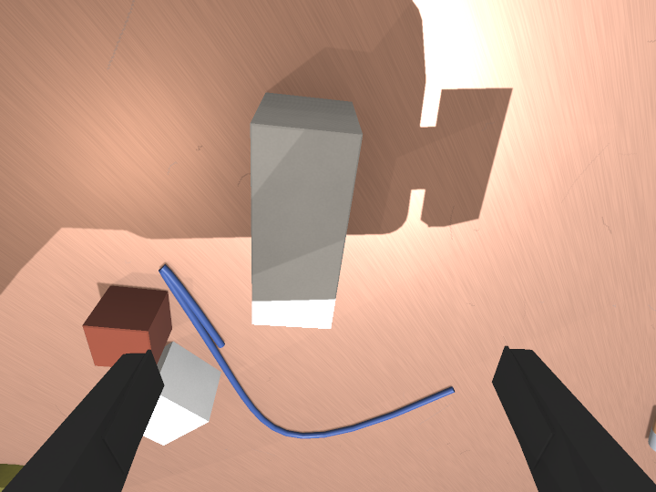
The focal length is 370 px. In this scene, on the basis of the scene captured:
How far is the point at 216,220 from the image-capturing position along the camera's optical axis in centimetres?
17.4

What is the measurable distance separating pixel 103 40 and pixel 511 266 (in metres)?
0.206

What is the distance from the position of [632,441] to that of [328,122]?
0.371 meters

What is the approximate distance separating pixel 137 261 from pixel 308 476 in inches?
9.93

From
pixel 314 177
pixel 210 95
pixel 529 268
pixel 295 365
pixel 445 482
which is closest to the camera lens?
pixel 314 177

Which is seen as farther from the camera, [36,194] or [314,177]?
[36,194]

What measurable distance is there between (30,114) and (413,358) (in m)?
0.230

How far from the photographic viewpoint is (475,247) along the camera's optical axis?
187mm

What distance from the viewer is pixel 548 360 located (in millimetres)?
240

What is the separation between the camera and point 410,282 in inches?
7.84

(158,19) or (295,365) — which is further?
(295,365)

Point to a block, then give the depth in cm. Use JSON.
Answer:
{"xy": [300, 206], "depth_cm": 12.4}

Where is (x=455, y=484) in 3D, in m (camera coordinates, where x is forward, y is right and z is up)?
(0.340, 0.118, -0.220)

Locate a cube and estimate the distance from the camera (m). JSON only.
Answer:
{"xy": [128, 324], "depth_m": 0.175}

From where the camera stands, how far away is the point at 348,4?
0.415ft

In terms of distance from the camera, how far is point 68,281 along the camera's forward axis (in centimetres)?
19.2

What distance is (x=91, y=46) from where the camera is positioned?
132 millimetres

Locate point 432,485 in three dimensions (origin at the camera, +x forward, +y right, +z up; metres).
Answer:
(0.340, 0.096, -0.221)

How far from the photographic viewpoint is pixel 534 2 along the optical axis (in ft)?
0.418
